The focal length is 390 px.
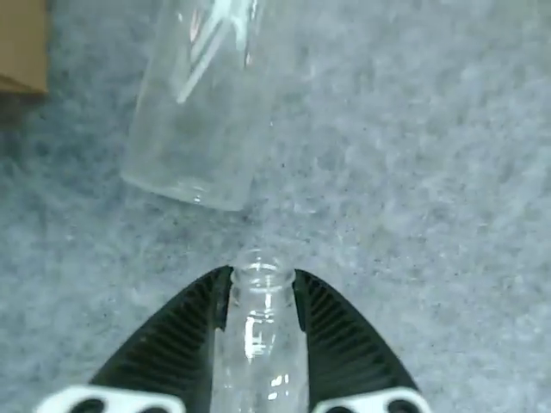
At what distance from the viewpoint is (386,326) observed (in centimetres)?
16.6

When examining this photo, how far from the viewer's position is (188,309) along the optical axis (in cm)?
10.5

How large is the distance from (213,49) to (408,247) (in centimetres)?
11.1

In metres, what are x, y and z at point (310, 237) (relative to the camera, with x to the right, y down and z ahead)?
(0.010, 0.012, 0.158)

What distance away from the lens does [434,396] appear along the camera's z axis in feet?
0.566

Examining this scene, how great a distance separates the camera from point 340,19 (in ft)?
0.491

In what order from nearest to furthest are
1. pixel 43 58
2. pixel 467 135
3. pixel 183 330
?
pixel 183 330 → pixel 43 58 → pixel 467 135

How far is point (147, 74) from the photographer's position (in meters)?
0.145

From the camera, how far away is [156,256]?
15.4 centimetres

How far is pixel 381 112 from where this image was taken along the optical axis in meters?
0.155

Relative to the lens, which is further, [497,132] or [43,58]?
[497,132]

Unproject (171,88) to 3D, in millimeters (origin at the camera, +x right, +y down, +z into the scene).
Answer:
(-43, -45, 146)

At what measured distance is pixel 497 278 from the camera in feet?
0.553

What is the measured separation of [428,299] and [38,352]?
0.160 m

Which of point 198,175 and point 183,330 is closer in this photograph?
point 183,330

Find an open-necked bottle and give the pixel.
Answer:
(259, 335)

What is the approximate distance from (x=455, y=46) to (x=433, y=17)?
15 mm

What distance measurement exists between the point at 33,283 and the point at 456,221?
0.171m
